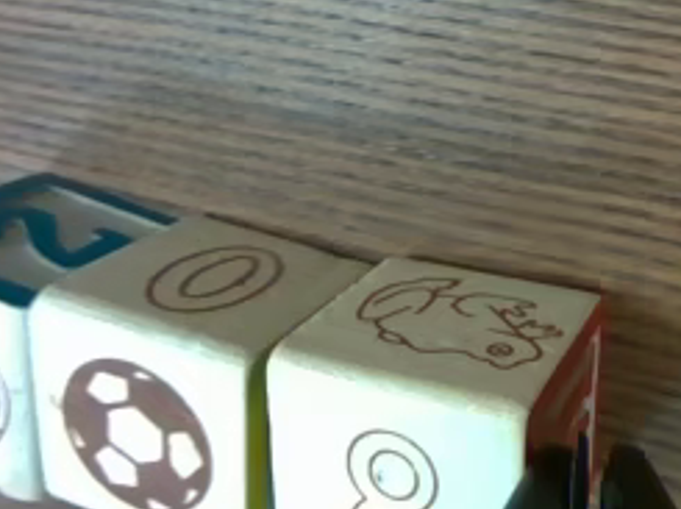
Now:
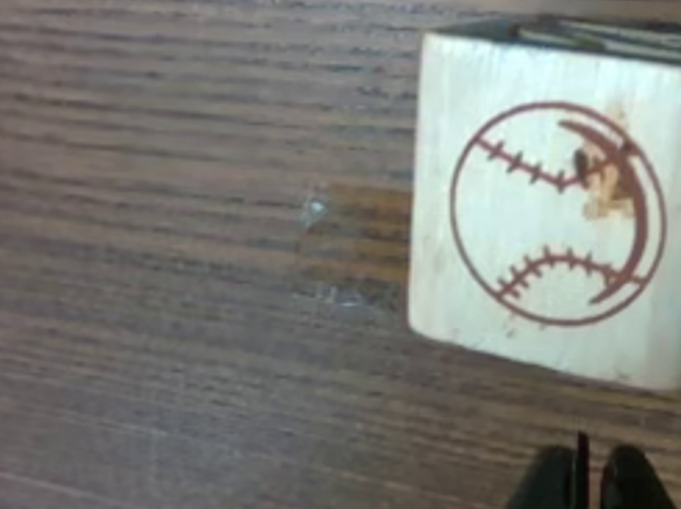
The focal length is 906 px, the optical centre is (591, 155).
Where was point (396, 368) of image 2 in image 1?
out of view
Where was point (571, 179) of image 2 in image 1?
out of view
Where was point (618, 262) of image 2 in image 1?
out of view
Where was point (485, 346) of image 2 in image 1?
out of view
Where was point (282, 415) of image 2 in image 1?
out of view
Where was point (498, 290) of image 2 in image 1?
out of view
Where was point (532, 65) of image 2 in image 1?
out of view
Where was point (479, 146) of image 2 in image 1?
out of view
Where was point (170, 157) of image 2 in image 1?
out of view
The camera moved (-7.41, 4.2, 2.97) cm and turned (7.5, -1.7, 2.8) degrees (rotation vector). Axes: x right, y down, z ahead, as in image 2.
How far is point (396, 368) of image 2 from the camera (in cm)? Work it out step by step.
Match in image 1: out of view, so can't triangulate
Depth ~ 12.6 cm
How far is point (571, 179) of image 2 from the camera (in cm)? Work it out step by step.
Match in image 1: out of view, so can't triangulate
Depth ~ 8.0 cm
